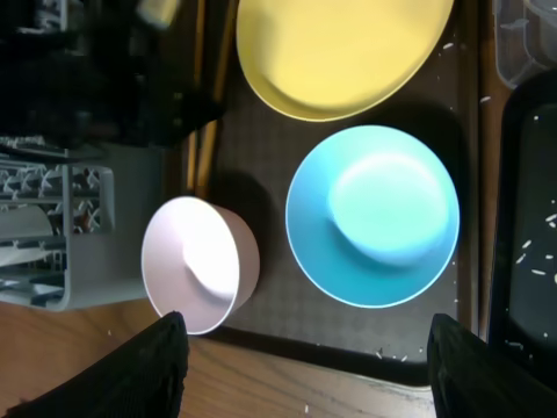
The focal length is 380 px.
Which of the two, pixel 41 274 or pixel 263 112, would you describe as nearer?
pixel 263 112

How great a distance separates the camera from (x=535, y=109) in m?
0.225

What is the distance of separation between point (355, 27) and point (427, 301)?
21.8cm

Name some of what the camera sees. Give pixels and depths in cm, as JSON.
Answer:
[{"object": "black tray", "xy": [539, 138], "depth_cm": 22.8}]

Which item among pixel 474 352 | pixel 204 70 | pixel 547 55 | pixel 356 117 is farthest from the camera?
pixel 204 70

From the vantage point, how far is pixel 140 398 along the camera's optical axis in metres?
0.074

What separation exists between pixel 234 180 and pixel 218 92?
9.0cm

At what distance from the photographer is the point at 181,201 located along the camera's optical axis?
33.9 cm

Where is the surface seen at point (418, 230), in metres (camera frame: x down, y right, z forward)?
(0.016, 0.101, 0.267)

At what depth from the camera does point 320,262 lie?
0.913 feet

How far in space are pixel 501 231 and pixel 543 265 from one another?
0.104 ft

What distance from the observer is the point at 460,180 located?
0.831ft

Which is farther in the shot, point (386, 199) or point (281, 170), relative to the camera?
point (281, 170)

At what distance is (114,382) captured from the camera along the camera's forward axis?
64 millimetres

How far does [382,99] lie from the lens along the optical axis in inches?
10.68

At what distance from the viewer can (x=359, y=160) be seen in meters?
0.281

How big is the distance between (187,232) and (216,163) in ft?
0.243

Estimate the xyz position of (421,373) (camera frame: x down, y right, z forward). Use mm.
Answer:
(120, 105, 267)
